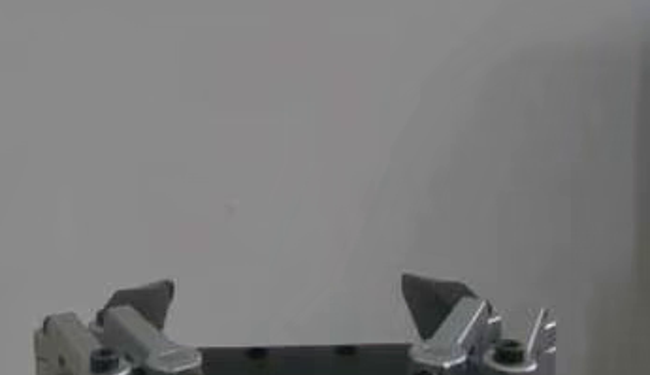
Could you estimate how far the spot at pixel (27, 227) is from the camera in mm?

Around 518 mm.

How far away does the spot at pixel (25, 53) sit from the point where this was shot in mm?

Around 519 mm.

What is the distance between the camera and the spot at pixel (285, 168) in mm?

Around 569 mm.

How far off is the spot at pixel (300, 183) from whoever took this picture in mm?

Around 572 mm.

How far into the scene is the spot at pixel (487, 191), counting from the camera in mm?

Around 614 mm.

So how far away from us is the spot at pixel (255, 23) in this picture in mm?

Around 565 mm.

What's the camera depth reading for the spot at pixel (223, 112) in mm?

Around 557 mm.

